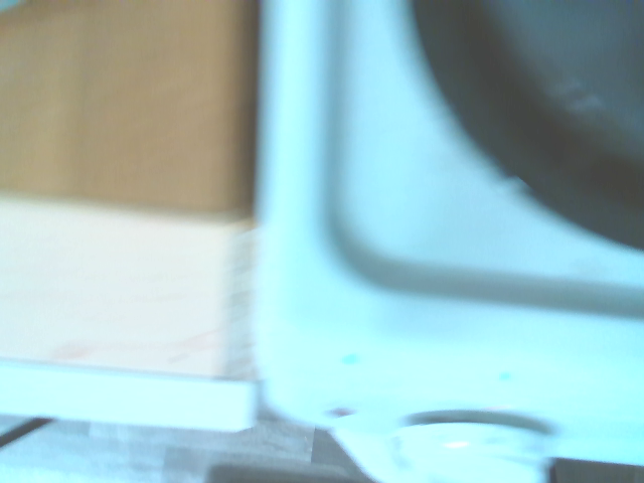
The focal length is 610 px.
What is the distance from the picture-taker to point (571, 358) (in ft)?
0.688

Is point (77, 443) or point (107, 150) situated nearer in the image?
point (107, 150)

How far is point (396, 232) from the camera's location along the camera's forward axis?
20.9cm

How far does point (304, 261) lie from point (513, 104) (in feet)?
0.292

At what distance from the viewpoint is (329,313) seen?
0.673 ft

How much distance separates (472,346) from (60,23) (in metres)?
0.174

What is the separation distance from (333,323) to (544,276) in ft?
0.244

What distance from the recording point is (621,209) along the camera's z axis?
211 mm

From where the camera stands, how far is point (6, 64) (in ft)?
0.656

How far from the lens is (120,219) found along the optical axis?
0.666 feet

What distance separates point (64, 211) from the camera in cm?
20.2

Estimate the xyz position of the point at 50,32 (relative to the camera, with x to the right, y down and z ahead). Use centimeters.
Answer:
(-8.9, -6.7, 20.2)

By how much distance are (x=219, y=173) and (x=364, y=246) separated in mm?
55

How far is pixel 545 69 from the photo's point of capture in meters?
0.206

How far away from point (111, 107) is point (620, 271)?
180 mm

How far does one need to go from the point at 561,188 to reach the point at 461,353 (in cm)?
6.6

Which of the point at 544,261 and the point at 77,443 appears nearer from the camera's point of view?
the point at 544,261

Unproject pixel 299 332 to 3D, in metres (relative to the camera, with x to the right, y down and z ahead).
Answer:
(-0.008, 0.033, 0.206)

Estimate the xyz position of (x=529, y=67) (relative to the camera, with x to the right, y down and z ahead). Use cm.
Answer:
(6.9, -5.6, 20.6)

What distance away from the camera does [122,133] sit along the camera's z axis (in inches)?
7.93
